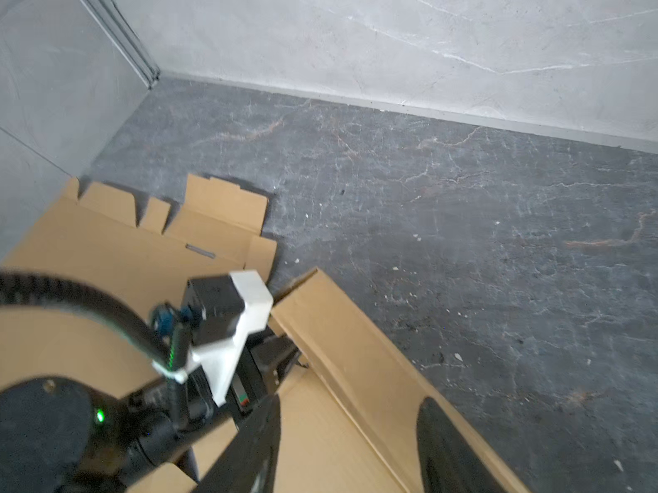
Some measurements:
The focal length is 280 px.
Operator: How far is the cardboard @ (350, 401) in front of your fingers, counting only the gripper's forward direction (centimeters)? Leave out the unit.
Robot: 4.5
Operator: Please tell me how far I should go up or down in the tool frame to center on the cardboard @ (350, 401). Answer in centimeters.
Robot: down by 5.7
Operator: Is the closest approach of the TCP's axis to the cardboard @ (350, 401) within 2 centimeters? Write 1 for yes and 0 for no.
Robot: 0
